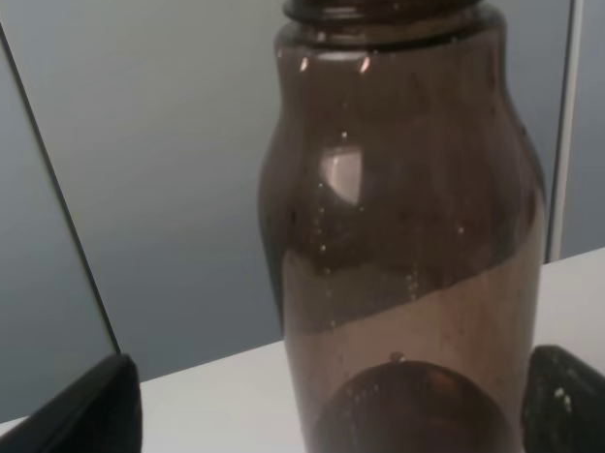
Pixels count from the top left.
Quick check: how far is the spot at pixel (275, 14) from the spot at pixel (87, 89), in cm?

14.0

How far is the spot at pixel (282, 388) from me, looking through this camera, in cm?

31.6

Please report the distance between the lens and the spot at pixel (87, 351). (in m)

0.494

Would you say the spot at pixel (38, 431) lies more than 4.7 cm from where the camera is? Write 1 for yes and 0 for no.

1

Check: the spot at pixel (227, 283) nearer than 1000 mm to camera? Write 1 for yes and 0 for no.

1

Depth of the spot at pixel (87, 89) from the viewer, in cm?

40.6

